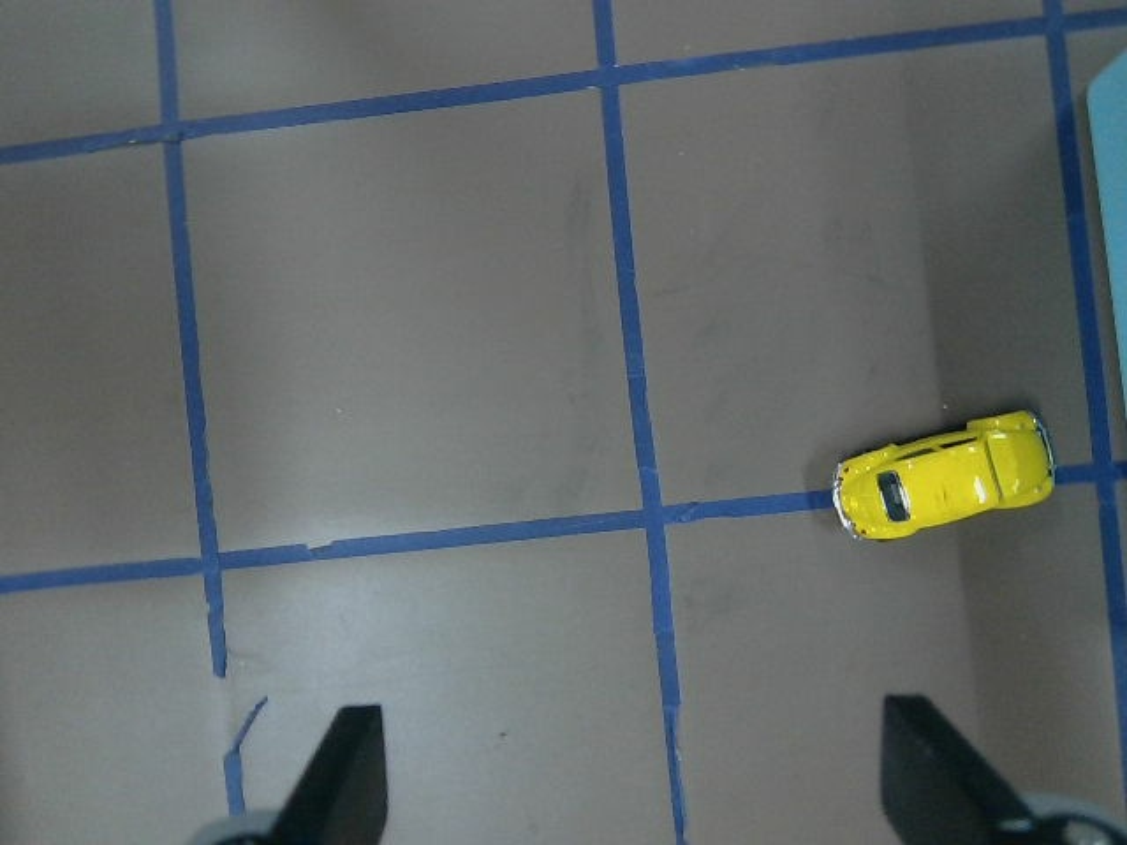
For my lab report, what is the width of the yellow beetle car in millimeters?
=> 42
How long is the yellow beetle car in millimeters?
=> 112
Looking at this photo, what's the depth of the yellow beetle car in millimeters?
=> 405
